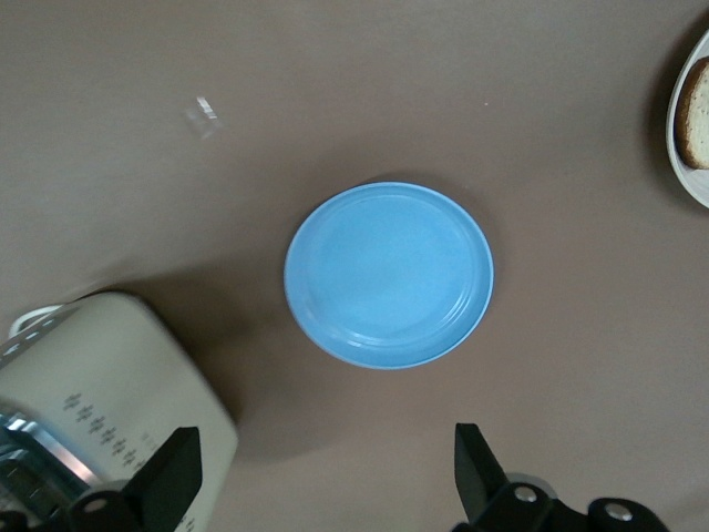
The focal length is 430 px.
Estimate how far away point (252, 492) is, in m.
0.58
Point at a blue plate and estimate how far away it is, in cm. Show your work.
Position in the image: (390, 263)
Opposite edges: (285, 275), (492, 275)
Size in pixels = 492 - 285 = 207 px
True size ~ 19.9 cm
Distance from the camera = focal length * true size / size in pixels = 430 * 19.9 / 207 = 41.3 cm
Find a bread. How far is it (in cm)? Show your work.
Position in the image: (692, 105)
Opposite edges: (691, 67), (691, 166)
Size in pixels = 166 - 67 = 99 px
True size ~ 7.9 cm
Distance from the camera = focal length * true size / size in pixels = 430 * 7.9 / 99 = 34.3 cm
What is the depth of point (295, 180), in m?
0.40
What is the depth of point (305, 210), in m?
0.41
